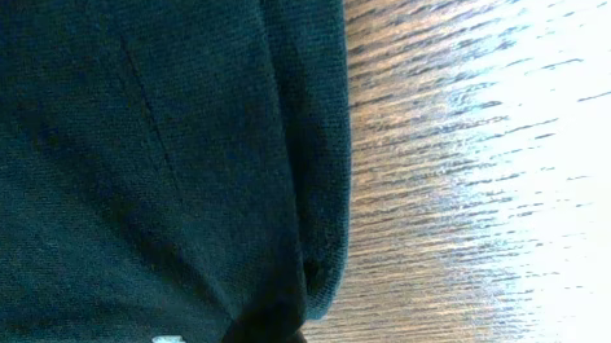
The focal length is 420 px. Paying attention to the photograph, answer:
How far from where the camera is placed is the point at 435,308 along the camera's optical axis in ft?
0.285

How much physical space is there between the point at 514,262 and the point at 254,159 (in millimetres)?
50

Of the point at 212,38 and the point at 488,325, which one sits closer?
the point at 212,38

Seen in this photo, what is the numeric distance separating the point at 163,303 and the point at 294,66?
61 mm

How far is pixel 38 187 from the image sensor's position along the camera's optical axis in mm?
75

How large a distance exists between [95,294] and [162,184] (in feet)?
0.129

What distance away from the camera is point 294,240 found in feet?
0.247

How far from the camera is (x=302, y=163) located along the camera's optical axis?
69 millimetres

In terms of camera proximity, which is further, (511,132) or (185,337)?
(185,337)

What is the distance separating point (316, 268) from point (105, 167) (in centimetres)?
4.3

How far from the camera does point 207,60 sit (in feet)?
0.197

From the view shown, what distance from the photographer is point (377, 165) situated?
2.73 inches

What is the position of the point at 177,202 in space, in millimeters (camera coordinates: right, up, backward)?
(-23, -6, -74)

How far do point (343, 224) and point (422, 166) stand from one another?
16mm

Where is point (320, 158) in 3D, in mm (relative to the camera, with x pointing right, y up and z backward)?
(2, 2, -68)

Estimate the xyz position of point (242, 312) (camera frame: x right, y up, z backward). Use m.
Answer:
(-0.013, -0.030, -0.087)

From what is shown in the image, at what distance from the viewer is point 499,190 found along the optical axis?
7.0cm

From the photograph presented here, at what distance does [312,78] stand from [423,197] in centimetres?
2.8

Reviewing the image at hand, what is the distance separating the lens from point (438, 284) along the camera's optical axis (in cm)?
8.3

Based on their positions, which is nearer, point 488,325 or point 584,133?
point 584,133

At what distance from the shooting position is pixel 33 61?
6.1 centimetres
